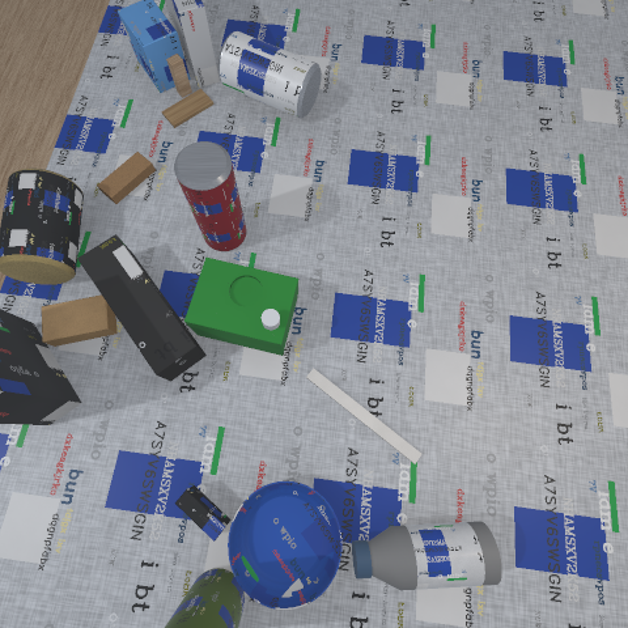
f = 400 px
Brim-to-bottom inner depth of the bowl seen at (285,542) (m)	0.023
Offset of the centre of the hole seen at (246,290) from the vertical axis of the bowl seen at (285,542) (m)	0.241
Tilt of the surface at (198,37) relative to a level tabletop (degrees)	90
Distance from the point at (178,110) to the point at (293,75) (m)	0.166
